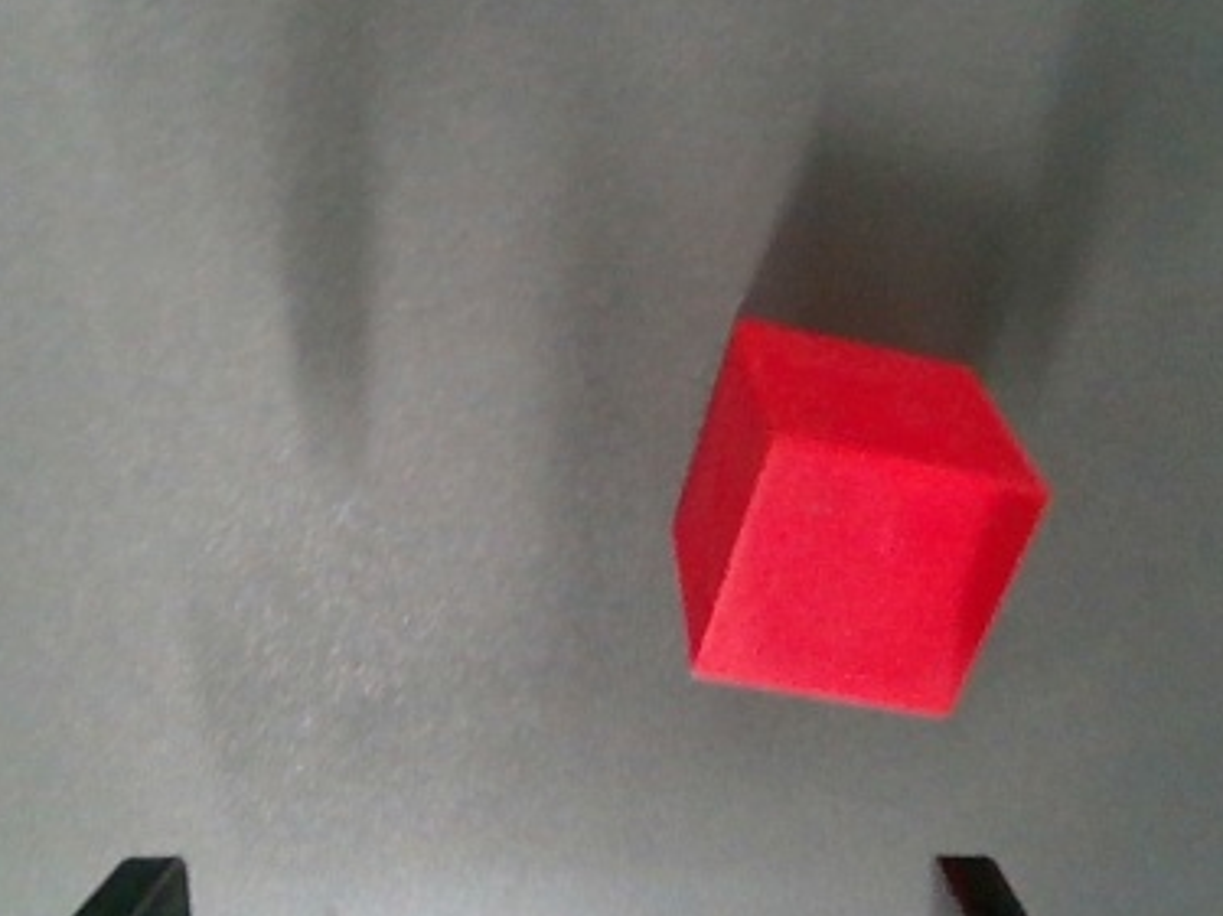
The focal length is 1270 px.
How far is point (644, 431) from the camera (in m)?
0.18
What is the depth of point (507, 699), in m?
0.20
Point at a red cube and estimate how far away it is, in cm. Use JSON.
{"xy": [859, 510], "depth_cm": 14.3}
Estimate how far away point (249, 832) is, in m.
0.21
